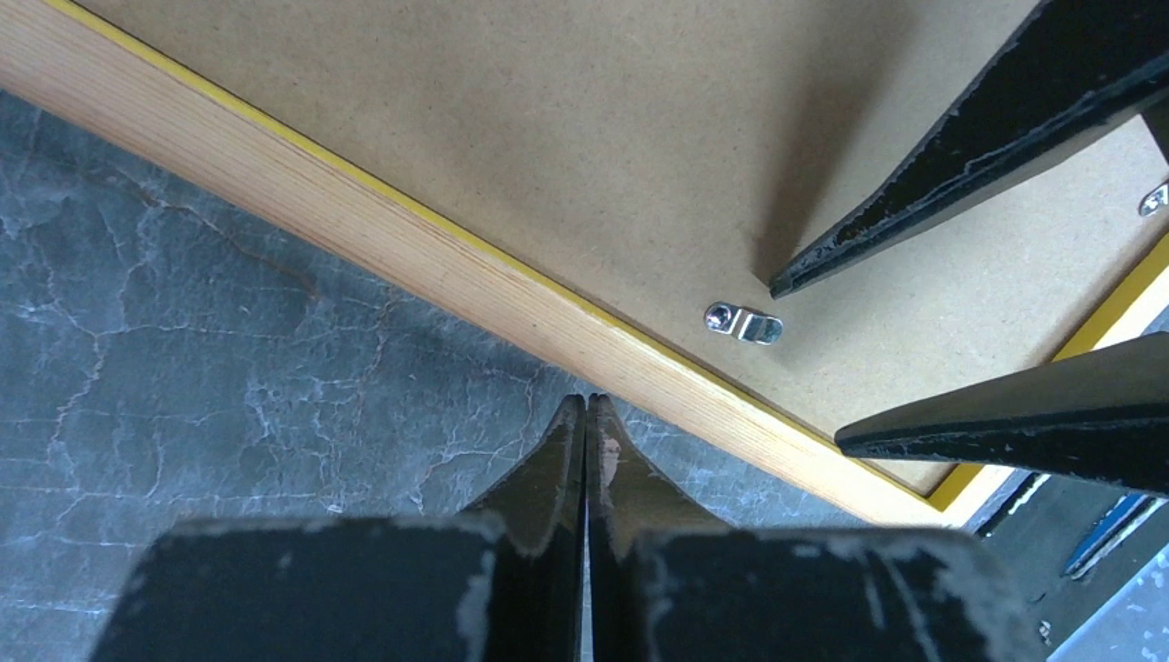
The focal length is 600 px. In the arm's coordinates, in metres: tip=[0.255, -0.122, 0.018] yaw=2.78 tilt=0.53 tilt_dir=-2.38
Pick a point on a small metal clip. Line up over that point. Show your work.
Small metal clip: pixel (732, 320)
Where the gripper would land: (582, 400)
Error right in the picture: about 0.040 m
Error up in the picture: about 0.018 m
Picture right, in the arm's axes = (cos(yaw), sin(yaw)) = (cos(2.78), sin(2.78)) = (-0.935, 0.354)
Picture up, in the arm's axes = (-sin(yaw), cos(yaw)) = (-0.354, -0.935)
Move = error right * picture right + error up * picture up = 0.040 * (-0.935, 0.354) + 0.018 * (-0.354, -0.935) = (-0.044, -0.003) m
Target = tip + move = (0.255, -0.122) + (-0.044, -0.003) = (0.211, -0.125) m
Distance to move = sqrt((-0.044)^2 + (-0.003)^2) = 0.044 m
Lined up before the move (within 0.02 m)? 0.044 >= 0.02, so no
